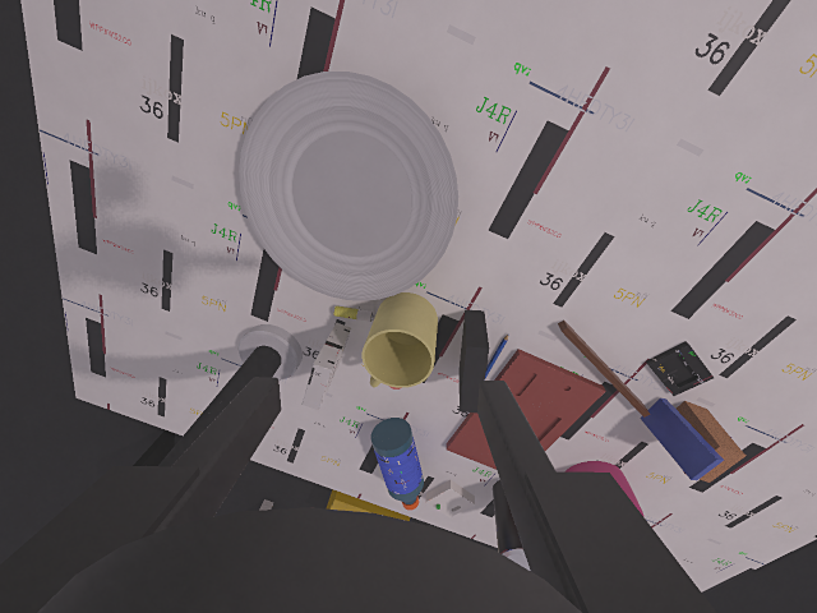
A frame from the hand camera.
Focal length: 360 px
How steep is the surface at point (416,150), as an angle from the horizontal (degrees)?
24
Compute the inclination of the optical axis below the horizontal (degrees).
60
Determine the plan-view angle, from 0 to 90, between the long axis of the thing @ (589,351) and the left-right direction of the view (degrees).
44
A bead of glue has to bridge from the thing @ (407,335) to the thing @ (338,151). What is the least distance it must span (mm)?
9
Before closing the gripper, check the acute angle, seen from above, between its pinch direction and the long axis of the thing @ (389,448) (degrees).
79
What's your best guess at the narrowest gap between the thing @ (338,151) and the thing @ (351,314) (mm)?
27
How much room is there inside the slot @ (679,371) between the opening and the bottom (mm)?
6
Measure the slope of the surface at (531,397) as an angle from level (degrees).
0
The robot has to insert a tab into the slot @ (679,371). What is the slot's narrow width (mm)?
26
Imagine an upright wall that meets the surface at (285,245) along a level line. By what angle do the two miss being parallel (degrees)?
64
